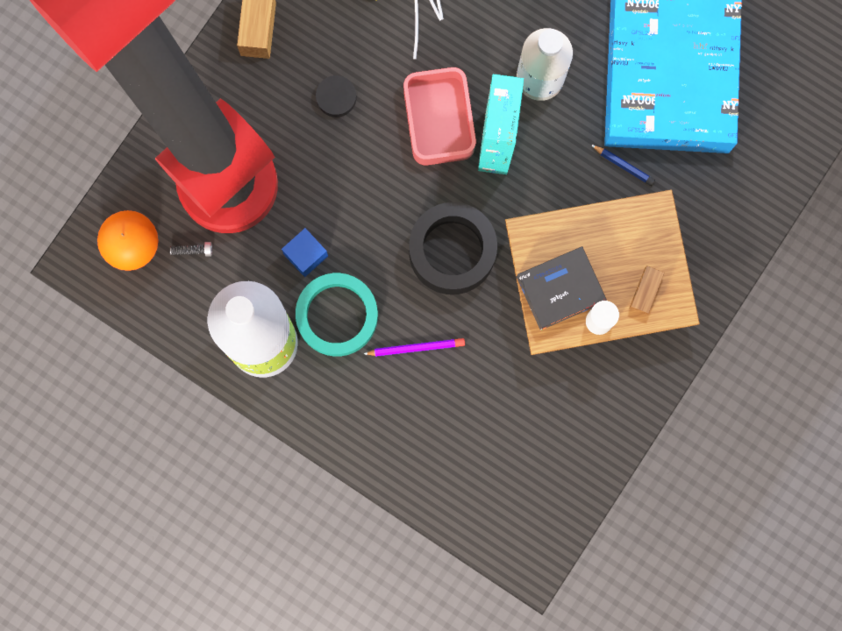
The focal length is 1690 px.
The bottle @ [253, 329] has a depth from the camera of 6.2 ft.
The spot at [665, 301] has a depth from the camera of 6.9 ft.
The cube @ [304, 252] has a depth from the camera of 7.0 ft.
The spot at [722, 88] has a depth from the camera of 7.0 ft.
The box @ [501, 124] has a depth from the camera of 6.6 ft.
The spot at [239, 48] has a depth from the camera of 7.1 ft.
